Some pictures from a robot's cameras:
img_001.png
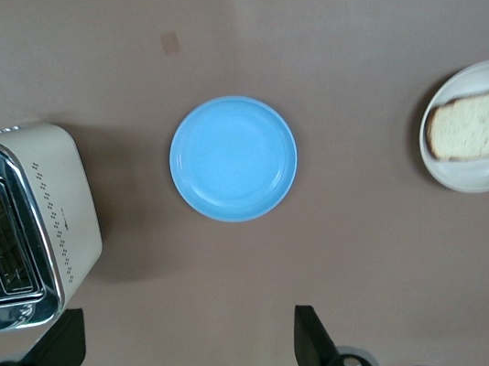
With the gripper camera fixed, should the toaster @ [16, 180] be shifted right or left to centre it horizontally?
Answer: Right.
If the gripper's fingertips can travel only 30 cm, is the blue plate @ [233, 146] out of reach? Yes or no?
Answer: Yes.
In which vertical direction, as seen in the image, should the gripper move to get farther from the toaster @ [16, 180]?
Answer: Down.
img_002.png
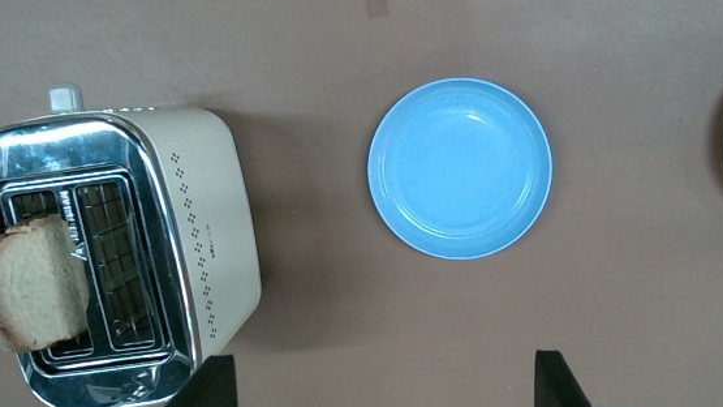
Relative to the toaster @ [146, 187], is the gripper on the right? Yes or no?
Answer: Yes.
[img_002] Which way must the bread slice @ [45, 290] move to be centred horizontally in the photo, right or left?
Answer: Right.
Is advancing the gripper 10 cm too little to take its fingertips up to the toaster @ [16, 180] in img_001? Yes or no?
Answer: Yes.
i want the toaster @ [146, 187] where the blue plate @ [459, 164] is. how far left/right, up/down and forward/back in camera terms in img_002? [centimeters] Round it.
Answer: Right by 26 cm, up by 2 cm, forward by 17 cm.
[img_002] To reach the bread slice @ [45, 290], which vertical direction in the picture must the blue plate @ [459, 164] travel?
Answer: Down.
